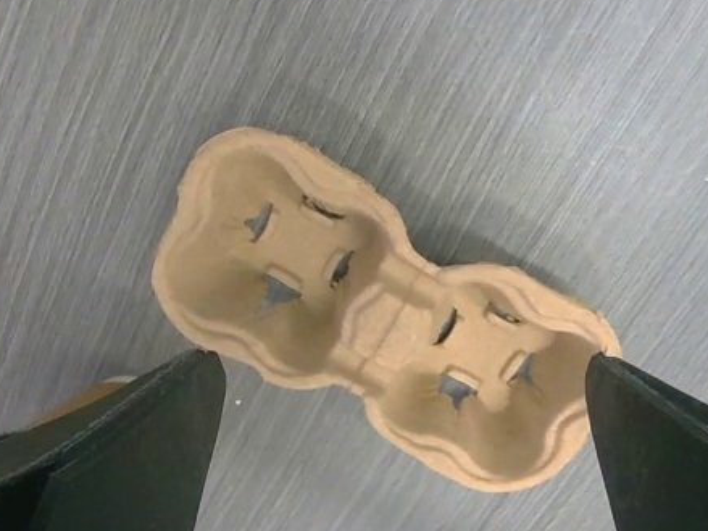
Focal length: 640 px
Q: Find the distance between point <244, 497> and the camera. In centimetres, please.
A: I'd say 36.8 cm.
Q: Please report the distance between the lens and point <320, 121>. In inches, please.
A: Its depth is about 11.9 in.
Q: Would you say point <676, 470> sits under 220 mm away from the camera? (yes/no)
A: yes
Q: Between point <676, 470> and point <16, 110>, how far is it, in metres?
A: About 0.331 m apart.
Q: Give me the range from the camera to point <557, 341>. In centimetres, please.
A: I'd say 30.6 cm.
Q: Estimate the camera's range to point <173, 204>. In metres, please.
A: 0.325 m, roughly.
